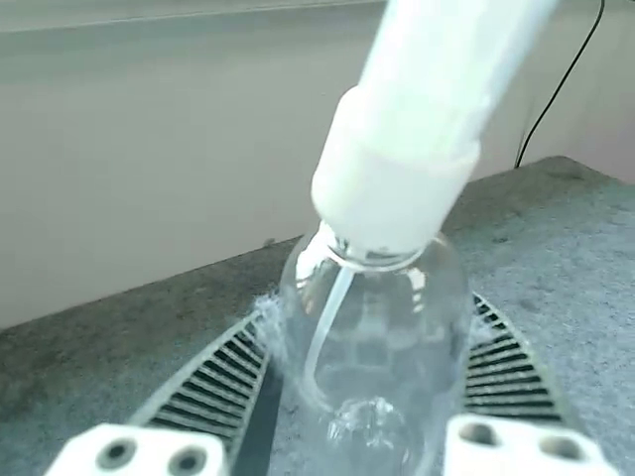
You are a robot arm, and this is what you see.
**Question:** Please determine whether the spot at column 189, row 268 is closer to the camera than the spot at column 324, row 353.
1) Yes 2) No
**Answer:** 2

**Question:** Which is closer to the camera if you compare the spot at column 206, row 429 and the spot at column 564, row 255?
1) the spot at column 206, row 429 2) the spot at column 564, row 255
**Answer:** 1

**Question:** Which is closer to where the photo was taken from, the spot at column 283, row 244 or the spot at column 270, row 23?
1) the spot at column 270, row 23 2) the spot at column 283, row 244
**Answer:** 1

